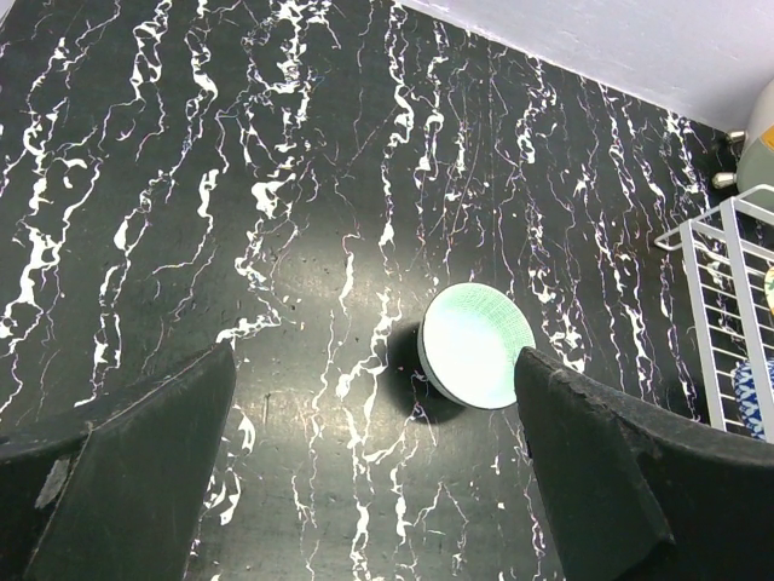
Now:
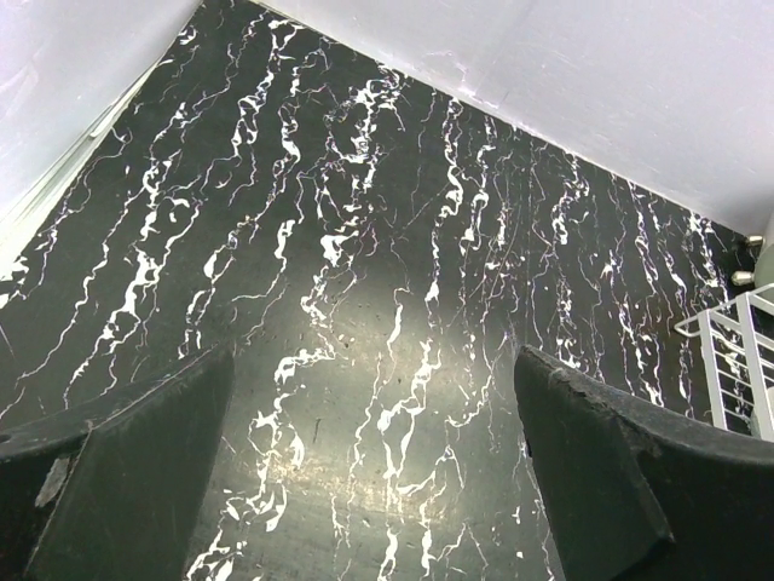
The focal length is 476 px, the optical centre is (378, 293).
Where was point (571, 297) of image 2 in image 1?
[542, 222]
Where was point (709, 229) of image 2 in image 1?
[687, 129]
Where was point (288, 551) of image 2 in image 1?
[248, 542]
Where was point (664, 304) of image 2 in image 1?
[642, 218]
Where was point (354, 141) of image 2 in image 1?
[281, 66]
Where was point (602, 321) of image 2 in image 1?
[577, 244]
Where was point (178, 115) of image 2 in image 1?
[58, 54]
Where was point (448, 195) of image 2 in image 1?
[396, 120]
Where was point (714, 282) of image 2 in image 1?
[694, 188]
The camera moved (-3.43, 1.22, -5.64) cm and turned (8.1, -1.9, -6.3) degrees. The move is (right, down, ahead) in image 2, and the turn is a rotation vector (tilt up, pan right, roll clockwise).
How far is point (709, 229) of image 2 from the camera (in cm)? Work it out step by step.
Same point in image 1: (687, 129)
Lens distortion: small
Without the rotation = (687, 129) rotated by (-8.1, 1.9, 6.3) degrees = (712, 233)
Disparity in y = 233 - 229 = 4 px, too small to triangulate
Depth by eye ≈ 81.8 cm
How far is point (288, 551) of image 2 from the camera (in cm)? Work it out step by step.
Same point in image 1: (248, 542)
Lens distortion: small
Without the rotation = (248, 542) rotated by (-8.1, 1.9, 6.3) degrees = (222, 615)
Disparity in x = 222 - 288 = -66 px
Pixels from centre = 222 - 378 = -156 px
Depth = (focal length × move right - pixels from centre × move ahead) / disparity = (476 × (-3.43) - (-156) × (-5.64)) / (-66) = (-1632.68 - 879.84) / (-66) = -2512.52 / (-66) = 38.1 cm
